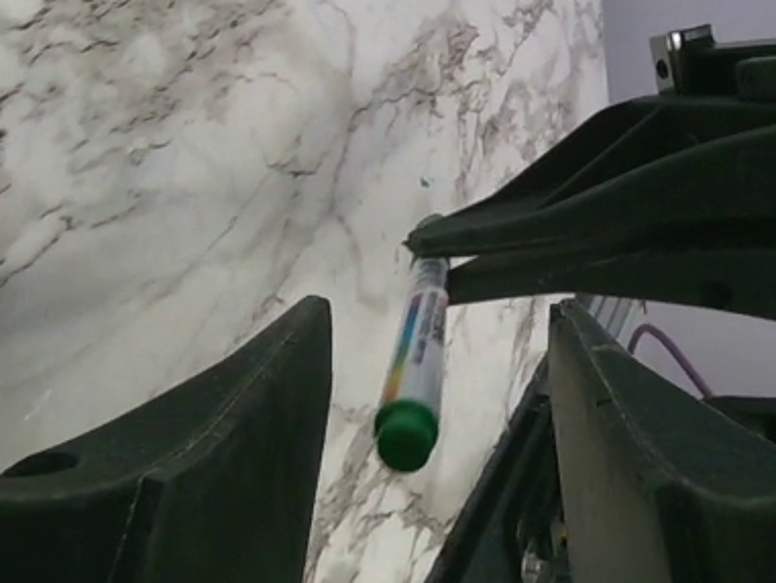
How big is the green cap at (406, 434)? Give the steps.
Real size ≈ 1.1 cm
Edges: (406, 400), (406, 471)
Apparent size = 471 − 400 = 71 px
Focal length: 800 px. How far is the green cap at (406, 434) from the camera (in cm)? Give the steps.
Depth = focal length × real size ÷ apparent size = 800 × 1.1 ÷ 71 = 12.4 cm
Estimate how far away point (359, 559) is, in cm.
28.2
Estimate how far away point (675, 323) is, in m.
0.791
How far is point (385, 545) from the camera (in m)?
0.301
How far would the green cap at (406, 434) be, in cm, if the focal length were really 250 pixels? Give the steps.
Depth = focal length × real size ÷ apparent size = 250 × 1.1 ÷ 71 = 3.9 cm
